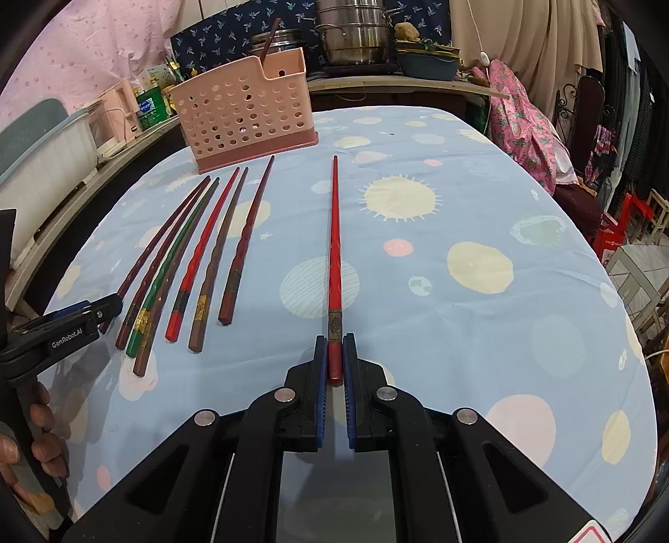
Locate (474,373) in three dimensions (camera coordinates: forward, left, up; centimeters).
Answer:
(10.8, -6.8, -4.6)

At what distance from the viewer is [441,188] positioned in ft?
0.690

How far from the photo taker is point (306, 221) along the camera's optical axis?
0.661 ft

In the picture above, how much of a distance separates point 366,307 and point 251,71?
1.005ft

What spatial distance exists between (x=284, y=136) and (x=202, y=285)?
0.790ft

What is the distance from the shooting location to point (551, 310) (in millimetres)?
119

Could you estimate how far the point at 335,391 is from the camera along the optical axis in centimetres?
11.4

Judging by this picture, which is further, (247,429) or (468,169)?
(468,169)

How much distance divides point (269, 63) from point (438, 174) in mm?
284

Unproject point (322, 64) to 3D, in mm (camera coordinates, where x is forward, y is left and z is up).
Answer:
(967, 70, 1095)

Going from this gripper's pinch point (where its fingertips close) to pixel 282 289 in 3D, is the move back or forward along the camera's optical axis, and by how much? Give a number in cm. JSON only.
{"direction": "forward", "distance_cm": 3.1}

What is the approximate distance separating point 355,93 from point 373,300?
828 mm

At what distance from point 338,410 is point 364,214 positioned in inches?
5.64

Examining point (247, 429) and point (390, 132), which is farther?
point (390, 132)

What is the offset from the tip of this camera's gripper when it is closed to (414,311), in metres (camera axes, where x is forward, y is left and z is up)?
(0.007, -0.041, 0.020)

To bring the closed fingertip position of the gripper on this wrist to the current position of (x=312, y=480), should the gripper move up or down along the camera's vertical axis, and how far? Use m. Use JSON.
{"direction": "down", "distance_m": 0.050}

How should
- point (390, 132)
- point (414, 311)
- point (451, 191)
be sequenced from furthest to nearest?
point (390, 132) → point (451, 191) → point (414, 311)

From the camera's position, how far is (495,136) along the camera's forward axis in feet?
2.327

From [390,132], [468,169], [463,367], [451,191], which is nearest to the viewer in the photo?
[463,367]

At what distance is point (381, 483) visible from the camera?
8.4 centimetres

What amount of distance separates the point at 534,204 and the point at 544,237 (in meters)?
0.051

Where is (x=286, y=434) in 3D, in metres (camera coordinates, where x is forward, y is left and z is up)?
(0.062, 0.014, -0.042)

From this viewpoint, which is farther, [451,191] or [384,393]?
[451,191]

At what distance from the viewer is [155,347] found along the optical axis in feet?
0.465

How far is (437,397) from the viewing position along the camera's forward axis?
0.105 meters

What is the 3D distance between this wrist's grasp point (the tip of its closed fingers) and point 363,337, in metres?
0.015

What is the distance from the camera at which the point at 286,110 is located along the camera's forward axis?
0.277 metres
